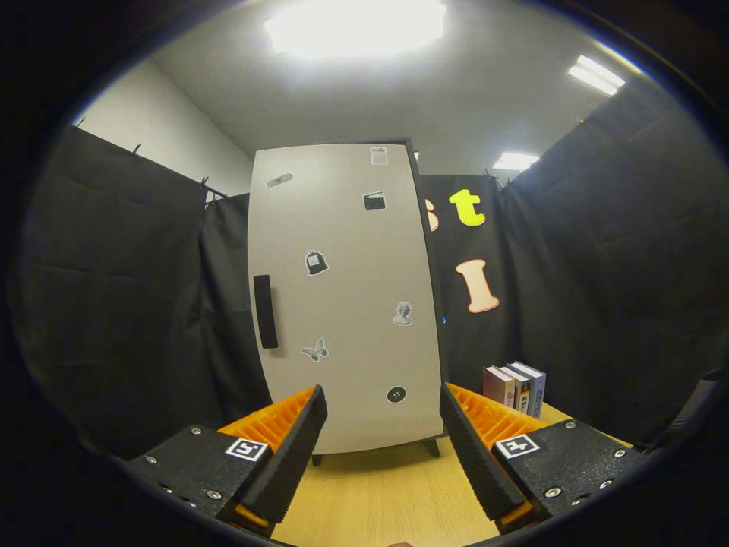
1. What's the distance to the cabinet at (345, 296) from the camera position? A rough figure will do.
~35 cm.
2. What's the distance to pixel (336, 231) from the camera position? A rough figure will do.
~36 cm.
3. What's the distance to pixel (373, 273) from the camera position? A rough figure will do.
~36 cm.
